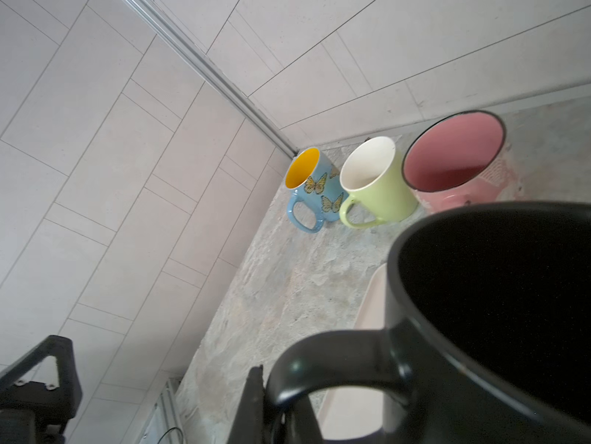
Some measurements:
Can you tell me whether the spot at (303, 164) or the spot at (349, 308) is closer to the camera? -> Of the spot at (303, 164) and the spot at (349, 308), the camera is closer to the spot at (349, 308).
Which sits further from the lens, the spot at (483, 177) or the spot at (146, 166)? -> Of the spot at (146, 166) and the spot at (483, 177), the one sitting further away is the spot at (146, 166).
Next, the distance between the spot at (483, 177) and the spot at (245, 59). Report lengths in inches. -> The spot at (245, 59) lies at a distance from the spot at (483, 177) of about 21.4 inches.
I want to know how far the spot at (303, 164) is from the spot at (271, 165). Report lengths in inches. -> The estimated distance from the spot at (271, 165) to the spot at (303, 164) is 12.8 inches.
